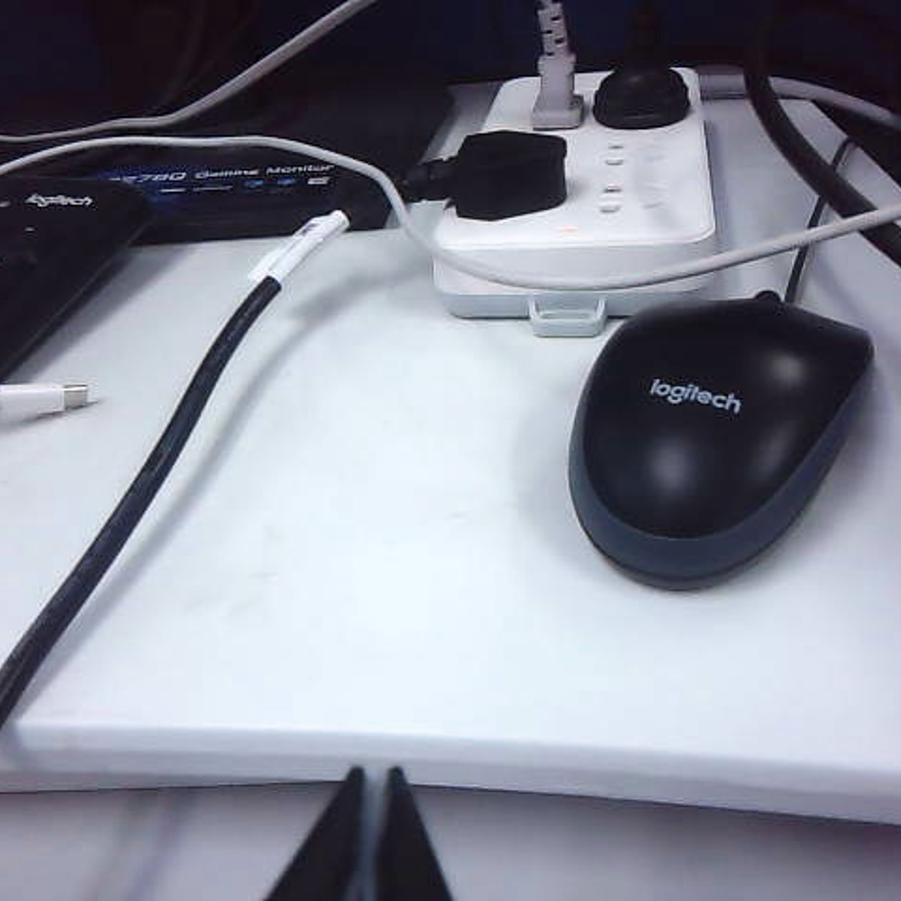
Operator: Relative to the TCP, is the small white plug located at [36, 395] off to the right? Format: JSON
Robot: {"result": false}
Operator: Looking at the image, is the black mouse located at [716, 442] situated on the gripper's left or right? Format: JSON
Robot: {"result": "right"}
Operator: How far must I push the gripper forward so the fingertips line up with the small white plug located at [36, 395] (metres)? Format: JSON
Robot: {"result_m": 0.170}
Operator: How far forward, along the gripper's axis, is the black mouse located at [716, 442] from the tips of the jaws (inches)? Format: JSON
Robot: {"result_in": 3.9}
